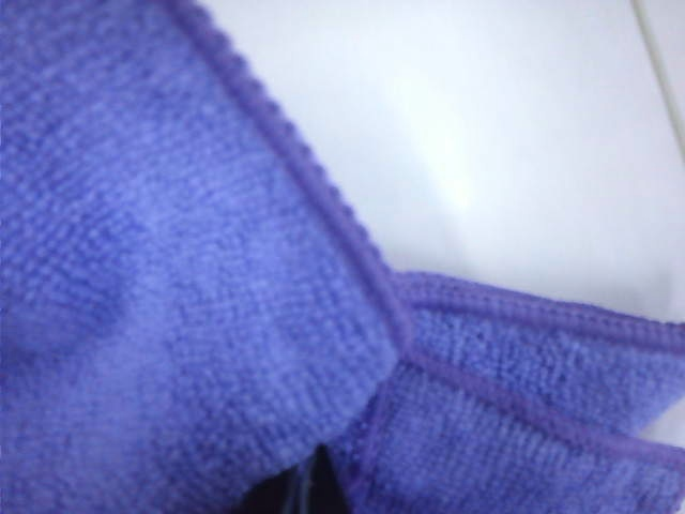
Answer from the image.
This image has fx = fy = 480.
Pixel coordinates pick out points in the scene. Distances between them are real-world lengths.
- Euclidean the spot at [258, 299]–the spot at [426, 269]: 38 millimeters
- Euclidean the spot at [368, 159]–the spot at [344, 329]: 38 millimeters
- Euclidean the spot at [642, 75]–the spot at [162, 489]: 142 millimeters
